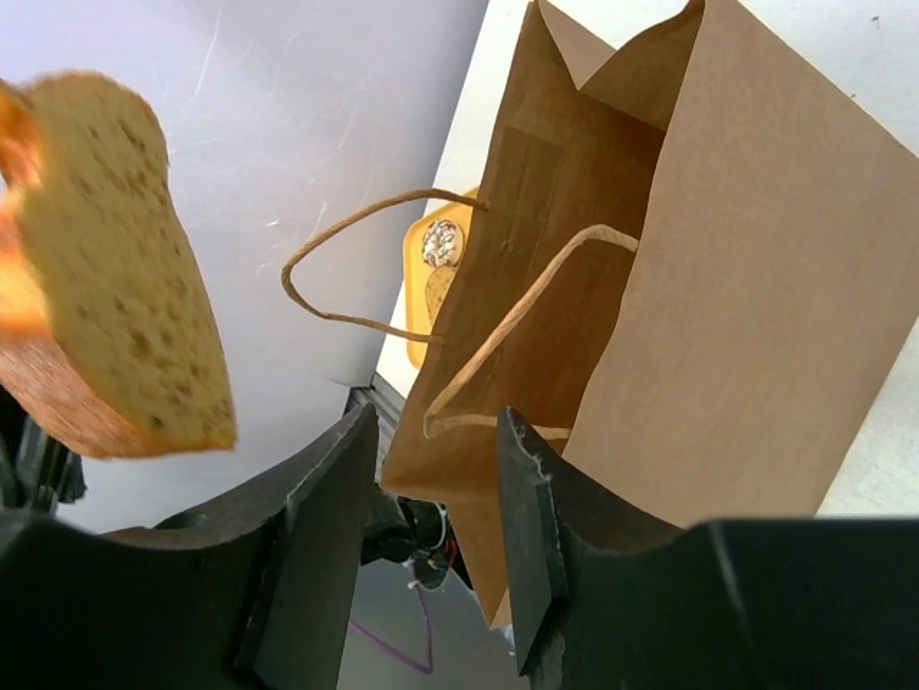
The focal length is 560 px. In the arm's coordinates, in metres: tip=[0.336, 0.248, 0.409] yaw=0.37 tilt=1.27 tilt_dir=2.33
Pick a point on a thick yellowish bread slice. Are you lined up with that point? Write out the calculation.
Thick yellowish bread slice: at (112, 360)
Going straight down, the gripper lands at: (878, 446)
Gap right in the image: about -0.017 m
Gap up in the image: about 0.009 m
Image right, in the arm's axes = (cos(yaw), sin(yaw)) = (cos(0.37), sin(0.37)) = (0.932, 0.362)
Image up, in the arm's axes = (-sin(yaw), cos(yaw)) = (-0.362, 0.932)
Move = gap right * image right + gap up * image up = -0.017 * (0.932, 0.362) + 0.009 * (-0.362, 0.932) = (-0.019, 0.002) m
New position = tip + move = (0.336, 0.248) + (-0.019, 0.002) = (0.317, 0.250) m
Distance to move = sqrt((-0.019)^2 + 0.002^2) = 0.019 m
Lined up (within 0.02 m)? 0.019 < 0.02, so yes
